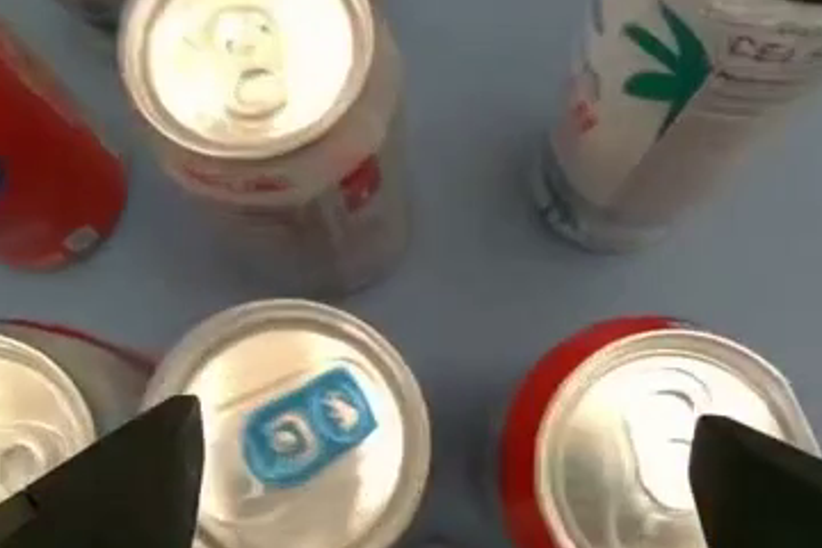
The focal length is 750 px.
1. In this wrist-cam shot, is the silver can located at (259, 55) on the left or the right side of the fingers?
left
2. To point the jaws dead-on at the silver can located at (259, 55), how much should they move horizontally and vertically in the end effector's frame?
3.9 cm left, then 5.3 cm up
